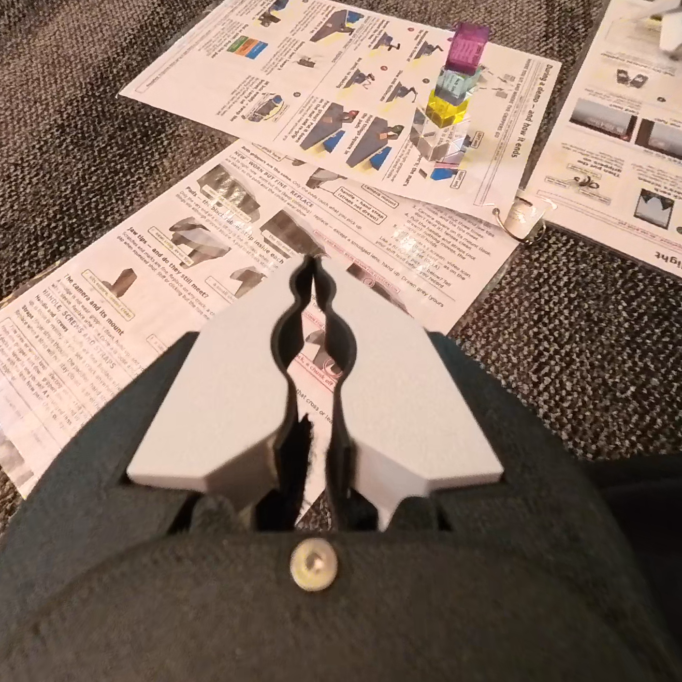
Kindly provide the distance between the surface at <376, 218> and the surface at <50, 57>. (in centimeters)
44.9
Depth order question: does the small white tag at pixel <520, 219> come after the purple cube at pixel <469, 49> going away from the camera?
Yep
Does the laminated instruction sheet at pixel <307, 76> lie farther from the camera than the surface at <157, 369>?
Yep
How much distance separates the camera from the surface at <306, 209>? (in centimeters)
34.8
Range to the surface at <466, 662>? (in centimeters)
4.8
